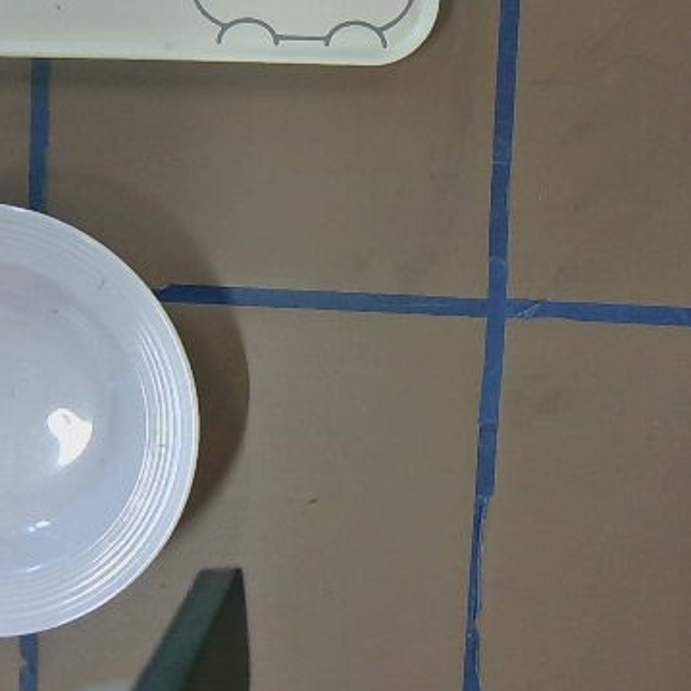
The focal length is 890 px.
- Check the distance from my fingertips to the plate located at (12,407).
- 40.4 centimetres.
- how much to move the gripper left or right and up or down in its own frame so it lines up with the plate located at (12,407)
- Left by 24.7 centimetres; down by 4.9 centimetres.
